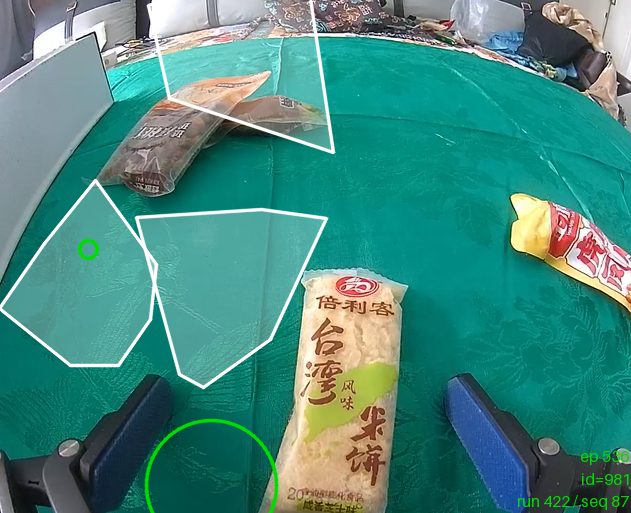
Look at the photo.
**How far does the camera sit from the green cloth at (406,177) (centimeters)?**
From the viewpoint of this photo, the green cloth at (406,177) is 18.8 cm away.

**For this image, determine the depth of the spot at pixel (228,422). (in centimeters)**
The z-distance from the camera to the spot at pixel (228,422) is 9.8 cm.

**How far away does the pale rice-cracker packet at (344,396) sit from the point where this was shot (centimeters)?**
The z-distance from the camera to the pale rice-cracker packet at (344,396) is 9.3 cm.

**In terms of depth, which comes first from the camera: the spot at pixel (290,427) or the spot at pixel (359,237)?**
From the camera's viewpoint, the closer of the spot at pixel (290,427) and the spot at pixel (359,237) is the spot at pixel (290,427).

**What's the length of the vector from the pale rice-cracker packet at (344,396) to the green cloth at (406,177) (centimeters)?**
The straight-line distance between the pale rice-cracker packet at (344,396) and the green cloth at (406,177) is 14.0 cm.

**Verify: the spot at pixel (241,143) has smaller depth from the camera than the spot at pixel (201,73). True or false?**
true

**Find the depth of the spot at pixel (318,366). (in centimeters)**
The image puts the spot at pixel (318,366) at a depth of 10.0 cm.

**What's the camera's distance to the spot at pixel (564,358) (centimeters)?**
The distance between the lens and the spot at pixel (564,358) is 11.2 cm.

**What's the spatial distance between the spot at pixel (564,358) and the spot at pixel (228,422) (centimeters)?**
The vector from the spot at pixel (564,358) to the spot at pixel (228,422) has a length of 14.9 cm.

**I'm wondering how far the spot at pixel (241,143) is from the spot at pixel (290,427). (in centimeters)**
In the real scene, the spot at pixel (290,427) and the spot at pixel (241,143) are separated by 18.2 cm, point to point.

